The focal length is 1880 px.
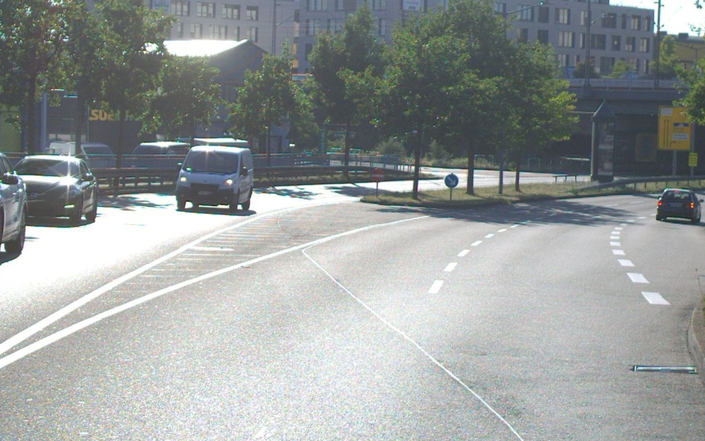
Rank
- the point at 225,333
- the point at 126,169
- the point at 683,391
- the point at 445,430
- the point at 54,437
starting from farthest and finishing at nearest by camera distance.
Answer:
the point at 126,169
the point at 225,333
the point at 683,391
the point at 445,430
the point at 54,437

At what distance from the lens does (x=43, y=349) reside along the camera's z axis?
15037mm

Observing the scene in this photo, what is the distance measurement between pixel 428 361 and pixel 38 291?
7135 mm

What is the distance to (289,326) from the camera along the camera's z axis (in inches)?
719

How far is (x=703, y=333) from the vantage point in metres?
19.7

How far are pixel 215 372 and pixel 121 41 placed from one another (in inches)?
1773

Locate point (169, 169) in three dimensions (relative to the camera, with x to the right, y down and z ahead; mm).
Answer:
(-7224, -2011, 74314)

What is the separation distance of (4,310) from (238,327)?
237cm

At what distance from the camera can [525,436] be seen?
1126 centimetres

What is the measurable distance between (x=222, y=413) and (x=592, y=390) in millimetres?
3457

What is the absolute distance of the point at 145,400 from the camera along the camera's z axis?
12.2 metres

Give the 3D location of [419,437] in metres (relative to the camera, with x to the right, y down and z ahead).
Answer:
(0.39, 1.25, 10.94)

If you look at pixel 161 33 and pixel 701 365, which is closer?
pixel 701 365

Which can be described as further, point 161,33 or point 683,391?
point 161,33

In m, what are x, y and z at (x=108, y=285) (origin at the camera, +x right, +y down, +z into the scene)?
(-2.94, 0.78, 22.71)

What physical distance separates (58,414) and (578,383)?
15.0ft

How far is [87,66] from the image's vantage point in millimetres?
60006

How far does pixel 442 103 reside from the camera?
78721 mm

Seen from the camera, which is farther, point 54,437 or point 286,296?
point 286,296

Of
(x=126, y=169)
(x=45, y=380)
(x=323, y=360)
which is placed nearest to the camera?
(x=45, y=380)

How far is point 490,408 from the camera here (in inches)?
484

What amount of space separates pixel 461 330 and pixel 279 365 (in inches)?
174

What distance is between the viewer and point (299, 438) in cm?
1079
